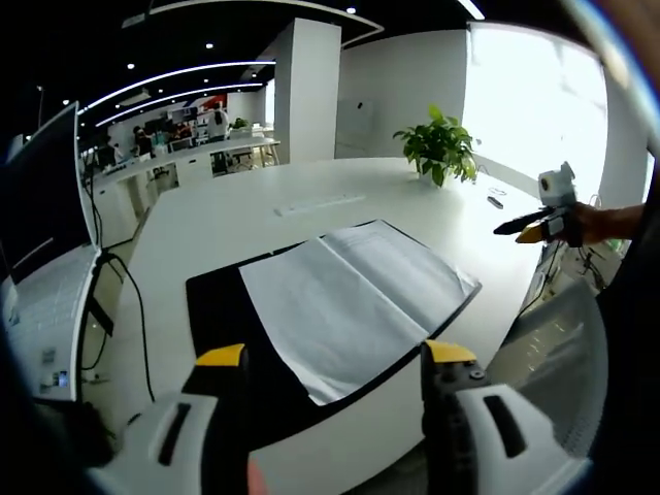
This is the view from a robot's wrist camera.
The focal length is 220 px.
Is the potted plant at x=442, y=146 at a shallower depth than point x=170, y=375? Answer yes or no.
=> No.
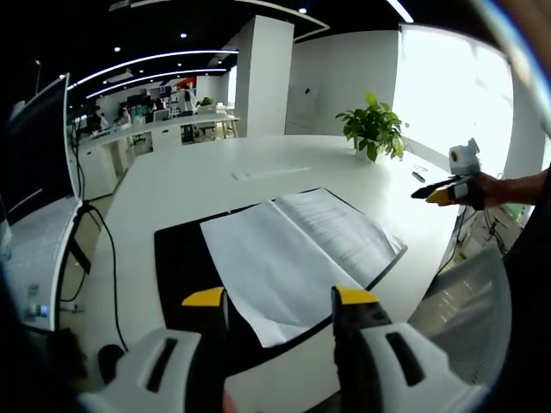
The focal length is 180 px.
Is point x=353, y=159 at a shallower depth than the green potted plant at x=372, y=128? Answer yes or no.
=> No.
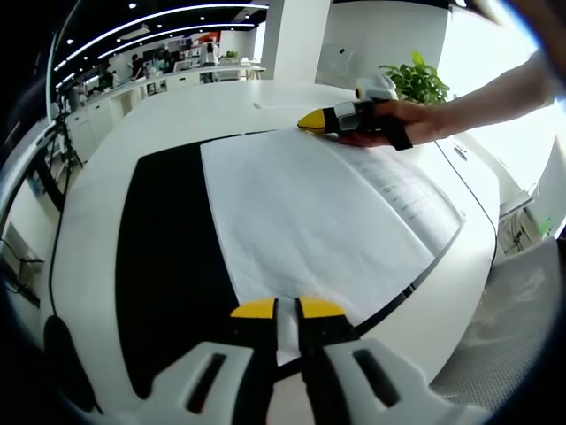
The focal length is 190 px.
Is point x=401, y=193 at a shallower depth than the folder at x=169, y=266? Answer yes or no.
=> No.
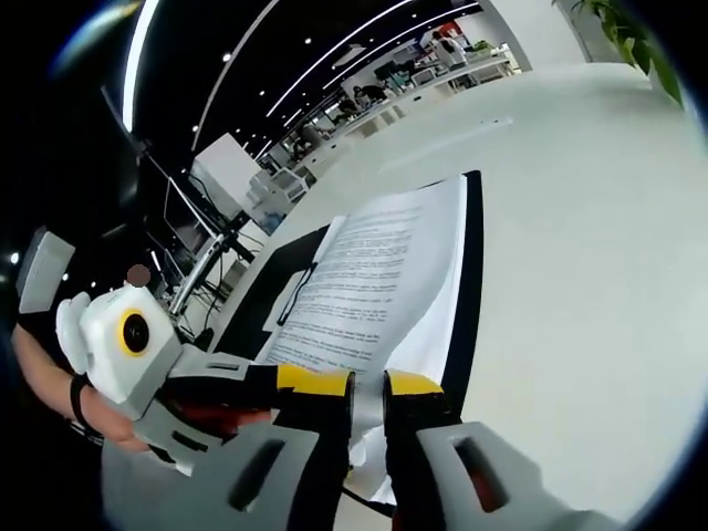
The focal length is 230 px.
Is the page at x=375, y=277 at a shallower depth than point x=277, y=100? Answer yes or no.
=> Yes.
